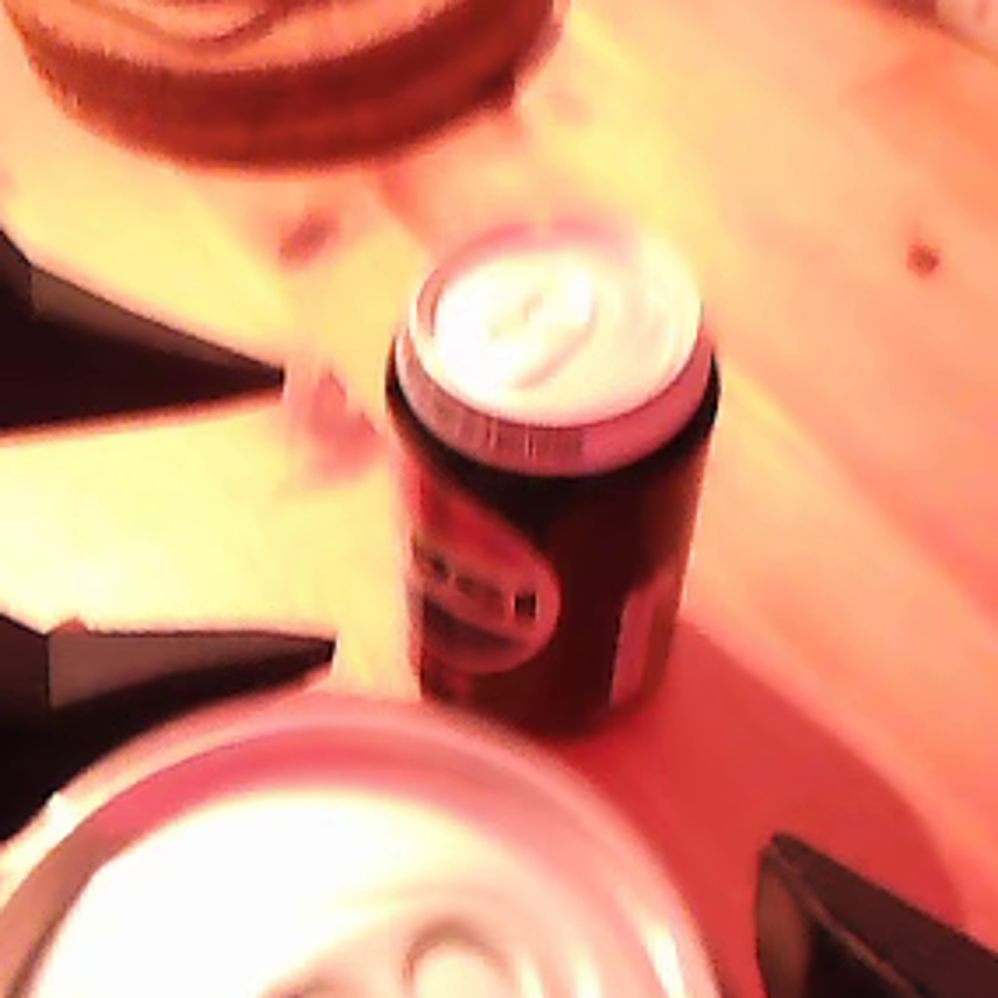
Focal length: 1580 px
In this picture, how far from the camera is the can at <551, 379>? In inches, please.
11.6 inches

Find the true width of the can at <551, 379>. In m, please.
0.058 metres

